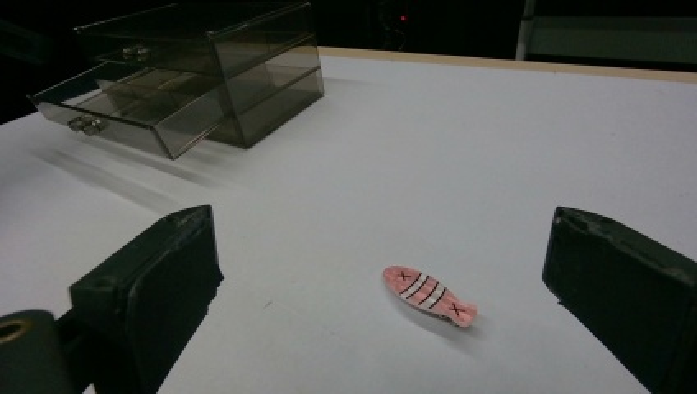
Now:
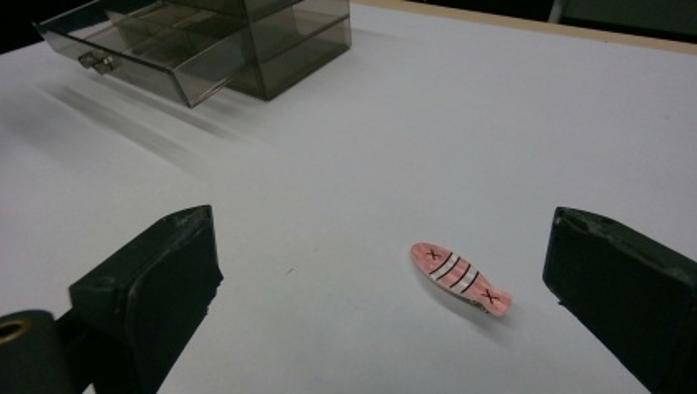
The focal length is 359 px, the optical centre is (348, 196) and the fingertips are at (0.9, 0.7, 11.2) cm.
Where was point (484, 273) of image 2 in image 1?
[450, 288]
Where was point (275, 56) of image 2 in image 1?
[251, 107]
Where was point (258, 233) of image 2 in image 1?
[239, 271]
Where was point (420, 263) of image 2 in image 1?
[391, 285]
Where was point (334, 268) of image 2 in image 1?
[310, 297]
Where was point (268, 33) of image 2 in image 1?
[244, 87]
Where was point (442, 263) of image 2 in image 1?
[411, 282]
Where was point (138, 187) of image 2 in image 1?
[124, 238]
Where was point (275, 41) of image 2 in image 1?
[251, 94]
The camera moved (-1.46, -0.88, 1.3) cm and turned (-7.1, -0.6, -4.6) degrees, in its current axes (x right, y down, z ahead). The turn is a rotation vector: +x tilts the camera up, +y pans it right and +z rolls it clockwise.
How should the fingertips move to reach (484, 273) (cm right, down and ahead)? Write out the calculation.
In image 1: (450, 288)
Lens distortion: small
With the camera's turn undone = (450, 288) rotated by (7.1, 0.6, 4.6) degrees = (446, 250)
Parallax in x = 446 - 484 = -38 px
Pixels from centre = 446 - 348 = 98 px
Depth = (focal length * move right - pixels from centre * move ahead) / parallax = (359 * (-1.46) - 98 * 1.3) / (-38) = (-524.14 - 127.4) / (-38) = -651.54 / (-38) = 17.1 cm
Right of the camera = (x - centre x) * depth / focal length = (484 - 348) * 17.1 / 359 = 6.5 cm
Down from the camera = (y - centre y) * depth / focal length = (273 - 196) * 17.1 / 359 = 3.7 cm
Offset = (right, down, depth) - fingertips = (6.5, 3.7, 17.1) - (0.9, 0.7, 11.2) = (5.6, 3.0, 5.9) cm
Would the fingertips close on that exact spot? no
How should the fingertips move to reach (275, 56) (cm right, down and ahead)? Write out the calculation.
In image 1: (251, 107)
Lens distortion: small
With the camera's turn undone = (251, 107) rotated by (7.1, 0.6, 4.6) degrees = (261, 51)
Parallax in x = 261 - 275 = -14 px
Pixels from centre = 261 - 348 = -87 px
Depth = (focal length * move right - pixels from centre * move ahead) / parallax = (359 * (-1.46) - (-87) * 1.3) / (-14) = (-524.14 - (-113.1)) / (-14) = -411.04 / (-14) = 29.4 cm
Right of the camera = (x - centre x) * depth / focal length = (275 - 348) * 29.4 / 359 = -6.0 cm
Down from the camera = (y - centre y) * depth / focal length = (56 - 196) * 29.4 / 359 = -11.5 cm
Offset = (right, down, depth) - fingertips = (-6.0, -11.5, 29.4) - (0.9, 0.7, 11.2) = (-6.9, -12.2, 18.2) cm
Would the fingertips close on that exact spot? no
